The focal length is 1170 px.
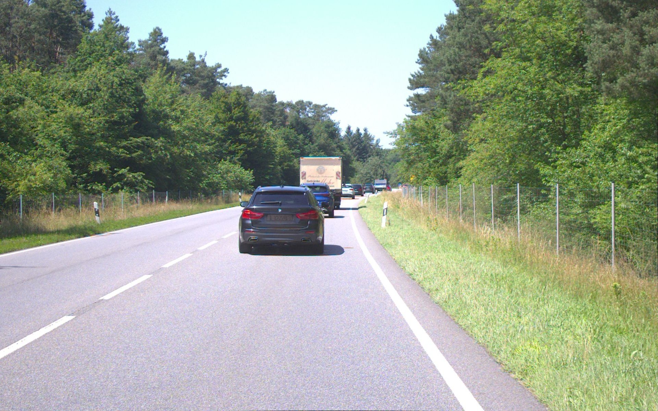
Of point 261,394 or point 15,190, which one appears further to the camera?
point 15,190

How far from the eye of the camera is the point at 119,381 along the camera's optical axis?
894 centimetres

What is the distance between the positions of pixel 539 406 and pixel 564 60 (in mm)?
33354

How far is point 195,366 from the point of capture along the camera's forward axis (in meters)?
9.77

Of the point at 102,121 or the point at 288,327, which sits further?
the point at 102,121

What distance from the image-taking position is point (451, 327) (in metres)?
12.5

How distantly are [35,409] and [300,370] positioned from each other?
249cm

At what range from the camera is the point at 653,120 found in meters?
36.7

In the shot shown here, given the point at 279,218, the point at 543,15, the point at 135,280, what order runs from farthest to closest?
the point at 543,15
the point at 279,218
the point at 135,280

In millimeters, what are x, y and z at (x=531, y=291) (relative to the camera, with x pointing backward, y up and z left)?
(-15987, -1228, -2788)

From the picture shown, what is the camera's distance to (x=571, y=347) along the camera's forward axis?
9.95 meters

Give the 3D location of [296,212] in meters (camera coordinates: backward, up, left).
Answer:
(-24.34, -0.22, 0.62)

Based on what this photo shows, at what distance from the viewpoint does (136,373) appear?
9.43 meters

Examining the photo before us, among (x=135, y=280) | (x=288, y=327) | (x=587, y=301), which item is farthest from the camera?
(x=135, y=280)

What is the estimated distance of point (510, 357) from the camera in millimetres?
10046

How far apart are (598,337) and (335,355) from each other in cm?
253

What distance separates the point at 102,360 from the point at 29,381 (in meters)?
1.10

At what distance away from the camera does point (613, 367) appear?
8821 millimetres

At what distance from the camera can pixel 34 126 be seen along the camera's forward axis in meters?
68.4

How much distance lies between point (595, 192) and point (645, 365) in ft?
73.1

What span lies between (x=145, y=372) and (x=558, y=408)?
338 cm

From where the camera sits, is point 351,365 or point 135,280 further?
point 135,280

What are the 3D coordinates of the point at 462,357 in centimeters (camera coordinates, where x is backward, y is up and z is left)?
(-1050, -139, -121)
